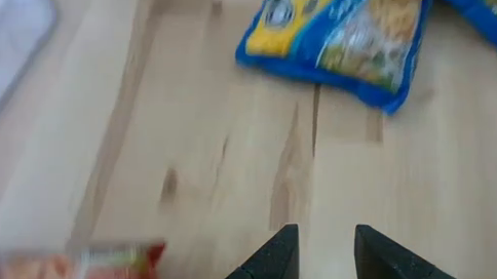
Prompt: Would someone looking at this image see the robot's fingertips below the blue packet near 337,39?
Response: Yes

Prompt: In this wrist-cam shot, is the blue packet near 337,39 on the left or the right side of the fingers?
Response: Right

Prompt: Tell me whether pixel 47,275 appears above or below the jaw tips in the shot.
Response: Below

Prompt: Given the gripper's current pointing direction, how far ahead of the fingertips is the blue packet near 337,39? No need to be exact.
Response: 14 cm

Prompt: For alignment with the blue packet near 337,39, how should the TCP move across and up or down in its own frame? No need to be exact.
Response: 2 cm to the right; 7 cm up

